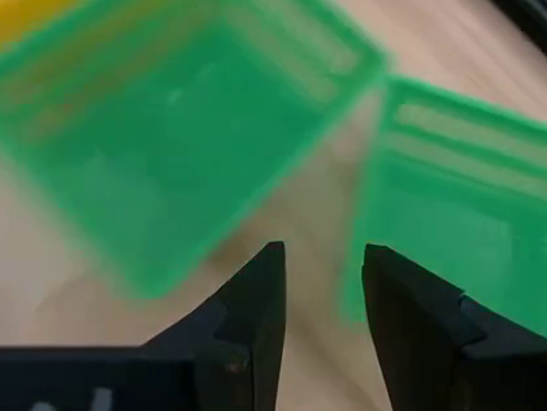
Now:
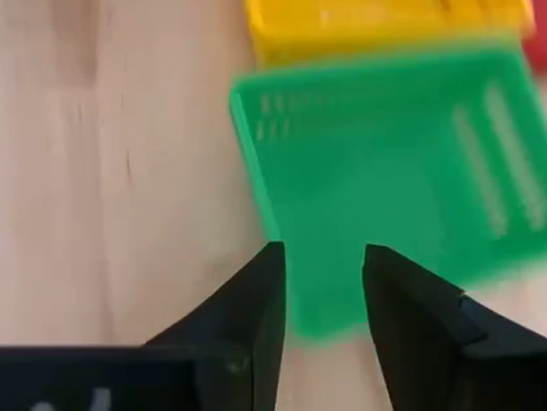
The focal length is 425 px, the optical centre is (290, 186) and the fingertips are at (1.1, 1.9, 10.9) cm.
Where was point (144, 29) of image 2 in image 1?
out of view
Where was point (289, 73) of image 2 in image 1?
[3, 53]
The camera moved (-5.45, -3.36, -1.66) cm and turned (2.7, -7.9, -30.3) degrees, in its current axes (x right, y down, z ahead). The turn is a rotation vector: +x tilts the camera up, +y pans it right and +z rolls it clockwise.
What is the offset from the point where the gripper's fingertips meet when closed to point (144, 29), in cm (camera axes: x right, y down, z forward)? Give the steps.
In image 1: out of view, so can't triangulate
Depth ~ 24.6 cm
Right of the camera = (x - centre x) * depth / focal length = (144 - 290) * 24.6 / 425 = -8.5 cm
Down from the camera = (y - centre y) * depth / focal length = (29 - 186) * 24.6 / 425 = -9.1 cm
From the fingertips = (right, down, depth) - fingertips = (-8.5, -9.1, 24.6) - (1.1, 1.9, 10.9) = (-9.6, -11.0, 13.7) cm
Between the fingers? no
